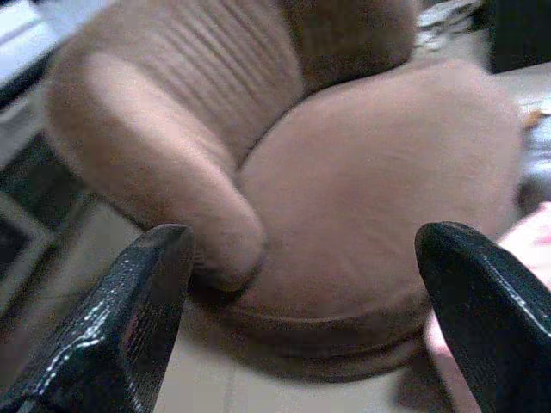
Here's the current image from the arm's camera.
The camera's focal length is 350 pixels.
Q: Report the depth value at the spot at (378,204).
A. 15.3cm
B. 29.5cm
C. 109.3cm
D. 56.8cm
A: D. 56.8cm
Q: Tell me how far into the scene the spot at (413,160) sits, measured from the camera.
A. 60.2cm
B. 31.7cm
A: A. 60.2cm
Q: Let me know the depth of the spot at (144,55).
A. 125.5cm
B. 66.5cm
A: B. 66.5cm
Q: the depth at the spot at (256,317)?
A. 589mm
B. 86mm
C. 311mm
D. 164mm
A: A. 589mm
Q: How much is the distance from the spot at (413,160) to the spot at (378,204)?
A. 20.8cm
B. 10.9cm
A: B. 10.9cm
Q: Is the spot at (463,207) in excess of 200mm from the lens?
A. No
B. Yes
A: B. Yes
